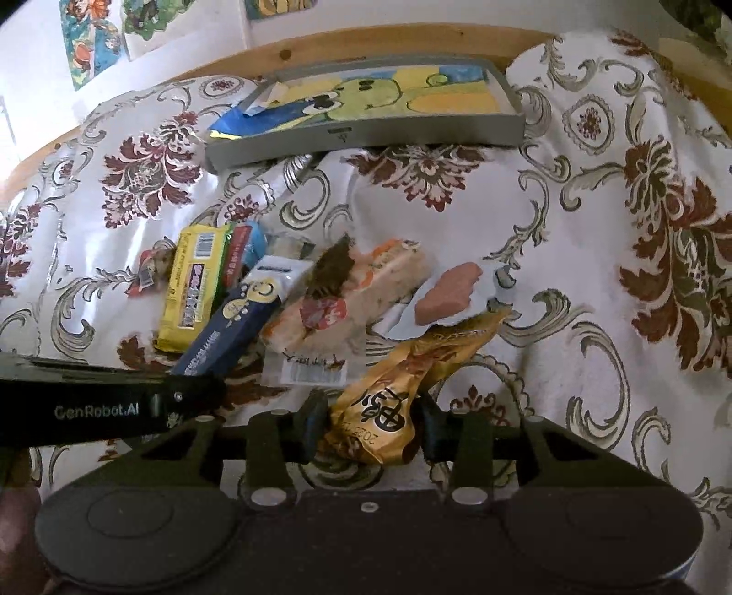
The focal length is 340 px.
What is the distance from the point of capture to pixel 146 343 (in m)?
0.238

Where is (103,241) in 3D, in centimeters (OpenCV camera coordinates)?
(-29.4, -8.2, 28.7)

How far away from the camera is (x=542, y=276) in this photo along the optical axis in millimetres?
222

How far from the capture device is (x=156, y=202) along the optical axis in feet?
1.078

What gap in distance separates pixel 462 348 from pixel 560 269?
0.474 feet

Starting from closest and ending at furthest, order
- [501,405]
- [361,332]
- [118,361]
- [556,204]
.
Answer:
1. [501,405]
2. [361,332]
3. [118,361]
4. [556,204]

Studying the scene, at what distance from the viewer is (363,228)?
0.288 meters

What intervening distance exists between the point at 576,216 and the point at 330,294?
0.694 feet

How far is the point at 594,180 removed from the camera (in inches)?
9.27

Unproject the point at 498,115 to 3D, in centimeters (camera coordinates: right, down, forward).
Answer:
(12.0, -18.8, 26.5)

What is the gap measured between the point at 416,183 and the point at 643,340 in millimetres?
218

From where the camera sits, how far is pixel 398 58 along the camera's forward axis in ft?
1.378

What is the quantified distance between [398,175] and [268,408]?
0.731 ft

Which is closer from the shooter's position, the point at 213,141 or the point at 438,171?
the point at 438,171

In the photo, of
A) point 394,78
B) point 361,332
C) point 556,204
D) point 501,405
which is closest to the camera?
point 501,405

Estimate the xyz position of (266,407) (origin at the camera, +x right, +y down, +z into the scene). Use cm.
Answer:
(-5.6, 5.0, 17.6)

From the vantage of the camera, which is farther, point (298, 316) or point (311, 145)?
point (311, 145)

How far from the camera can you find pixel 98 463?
0.140 meters

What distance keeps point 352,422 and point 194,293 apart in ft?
0.604

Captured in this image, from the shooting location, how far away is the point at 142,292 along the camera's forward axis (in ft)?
0.910

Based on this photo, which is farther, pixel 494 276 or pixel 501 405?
pixel 494 276

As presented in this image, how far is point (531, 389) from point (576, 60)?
390 mm

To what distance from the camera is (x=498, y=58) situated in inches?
15.27
